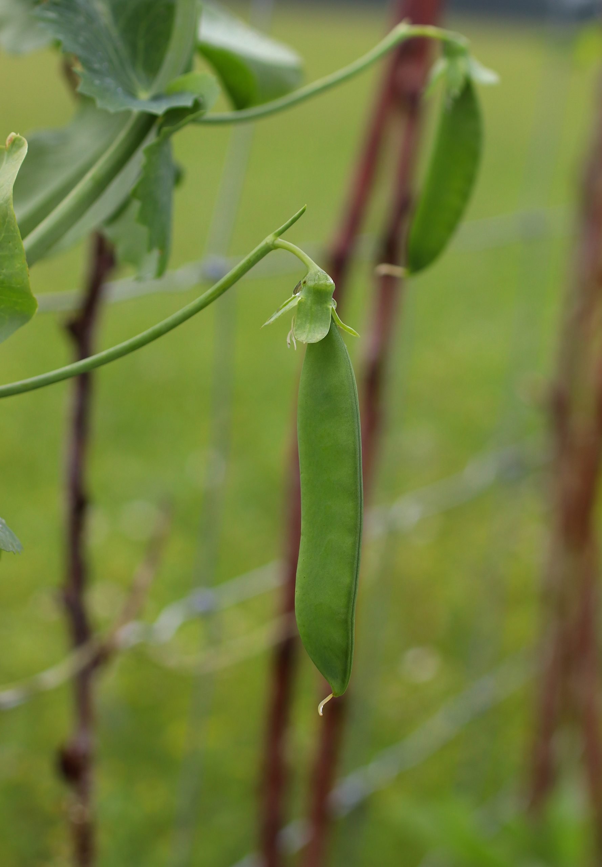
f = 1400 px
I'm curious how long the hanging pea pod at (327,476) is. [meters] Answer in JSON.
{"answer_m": 0.081}
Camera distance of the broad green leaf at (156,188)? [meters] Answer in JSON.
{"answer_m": 0.273}
